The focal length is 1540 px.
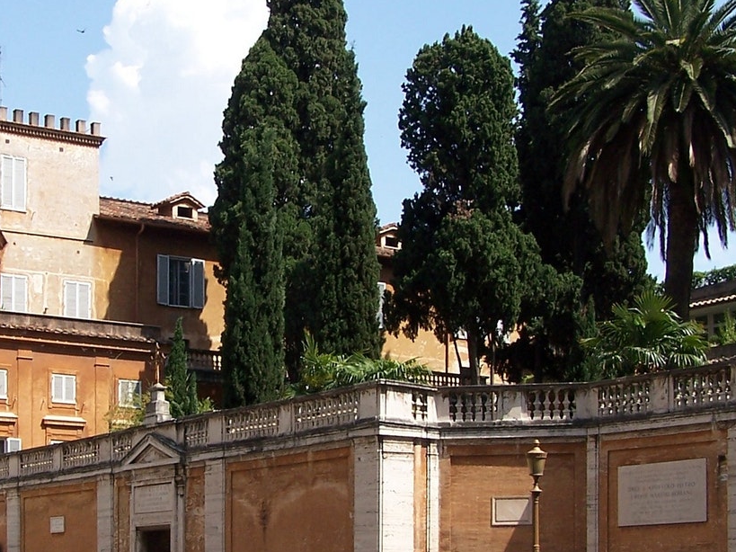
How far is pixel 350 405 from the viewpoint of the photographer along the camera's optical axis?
29.0 m

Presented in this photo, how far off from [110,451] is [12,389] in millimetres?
12636

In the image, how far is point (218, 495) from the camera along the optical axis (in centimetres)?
3288

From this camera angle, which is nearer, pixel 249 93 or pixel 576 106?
pixel 576 106

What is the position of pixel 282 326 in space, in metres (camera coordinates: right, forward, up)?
(-2.50, 45.09, -1.49)

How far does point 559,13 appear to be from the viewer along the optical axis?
42.9m

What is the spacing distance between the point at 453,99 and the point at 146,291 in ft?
54.4

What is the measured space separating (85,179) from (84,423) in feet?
29.9

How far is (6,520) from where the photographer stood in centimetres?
4312

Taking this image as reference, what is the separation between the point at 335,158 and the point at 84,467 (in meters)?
11.4

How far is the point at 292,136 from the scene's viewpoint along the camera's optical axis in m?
49.6

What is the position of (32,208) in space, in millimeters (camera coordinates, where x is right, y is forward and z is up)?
(-11640, 53091, 2365)

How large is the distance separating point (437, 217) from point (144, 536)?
12783 mm

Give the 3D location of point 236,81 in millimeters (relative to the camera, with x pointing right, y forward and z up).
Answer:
(-4236, 49774, 6278)

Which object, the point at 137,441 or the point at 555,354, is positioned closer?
the point at 137,441

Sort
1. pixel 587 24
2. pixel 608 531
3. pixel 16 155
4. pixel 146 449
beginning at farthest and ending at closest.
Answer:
pixel 16 155
pixel 587 24
pixel 146 449
pixel 608 531

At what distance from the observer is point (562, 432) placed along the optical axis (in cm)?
2814

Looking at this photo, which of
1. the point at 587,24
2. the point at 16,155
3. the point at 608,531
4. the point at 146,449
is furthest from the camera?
the point at 16,155

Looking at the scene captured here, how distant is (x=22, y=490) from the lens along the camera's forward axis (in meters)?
42.3

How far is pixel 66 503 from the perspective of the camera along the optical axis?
39872mm

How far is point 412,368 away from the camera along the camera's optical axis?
1497 inches

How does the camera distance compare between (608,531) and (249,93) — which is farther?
(249,93)

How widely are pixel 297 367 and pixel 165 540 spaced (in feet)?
38.0
